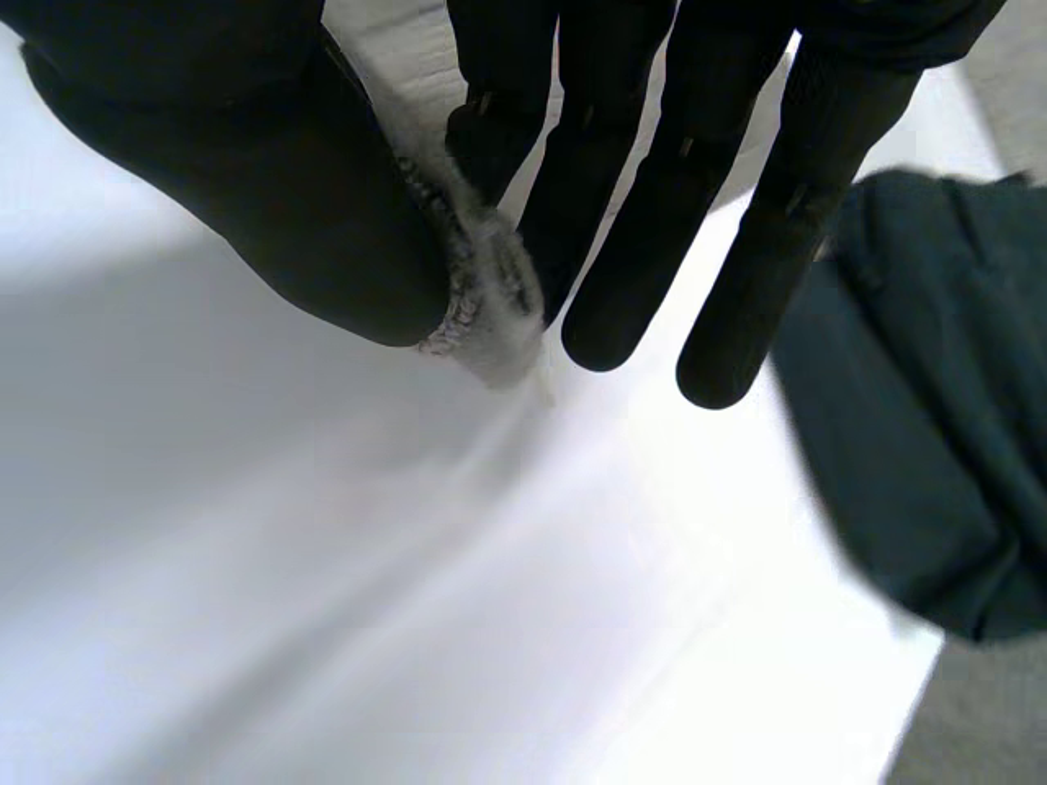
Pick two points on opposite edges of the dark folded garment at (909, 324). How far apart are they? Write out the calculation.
Physical span ≈ 21.2 cm
Edges: (909, 170), (909, 610)
Span in pixels = 610 − 170 = 440 px
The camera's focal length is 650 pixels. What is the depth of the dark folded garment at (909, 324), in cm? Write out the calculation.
Distance from the camera = focal length × physical span ÷ span in pixels = 650 × 21.2 ÷ 440 = 31.3 cm
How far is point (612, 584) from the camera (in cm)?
23.4
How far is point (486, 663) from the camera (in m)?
0.203
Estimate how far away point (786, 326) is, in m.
0.301
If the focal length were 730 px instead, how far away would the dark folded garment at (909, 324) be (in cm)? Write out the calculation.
Distance from the camera = focal length × physical span ÷ span in pixels = 730 × 21.2 ÷ 440 = 35.2 cm
